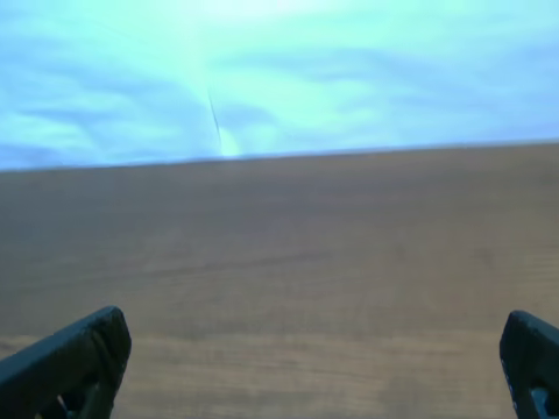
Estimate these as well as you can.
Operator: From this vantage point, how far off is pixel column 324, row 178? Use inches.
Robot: 23.4 inches
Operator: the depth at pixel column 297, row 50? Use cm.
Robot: 58.1 centimetres
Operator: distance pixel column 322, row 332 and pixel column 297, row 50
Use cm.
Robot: 42.4 centimetres
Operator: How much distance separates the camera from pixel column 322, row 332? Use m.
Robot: 0.351 metres
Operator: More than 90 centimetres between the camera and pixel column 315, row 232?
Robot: Nope
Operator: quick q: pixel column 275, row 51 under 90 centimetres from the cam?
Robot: Yep
